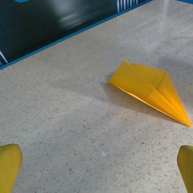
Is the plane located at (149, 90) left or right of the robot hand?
Going by the photo, right.
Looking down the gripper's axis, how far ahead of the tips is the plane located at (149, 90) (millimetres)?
229 mm more.
